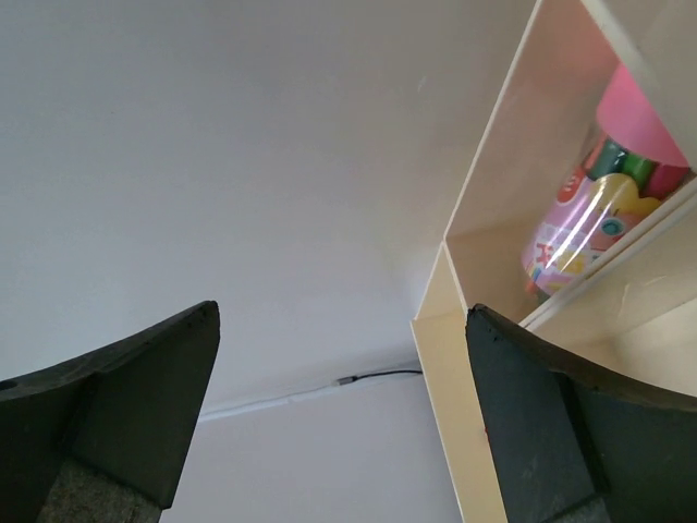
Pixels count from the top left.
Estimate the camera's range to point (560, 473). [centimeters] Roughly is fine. ~8 centimeters
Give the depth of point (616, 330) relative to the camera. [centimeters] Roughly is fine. ~20 centimeters
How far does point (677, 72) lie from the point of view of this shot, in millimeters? ~85 millimeters
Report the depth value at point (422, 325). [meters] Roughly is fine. ~0.40 meters
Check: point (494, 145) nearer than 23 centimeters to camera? Yes
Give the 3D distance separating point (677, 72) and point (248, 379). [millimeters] ~605 millimeters
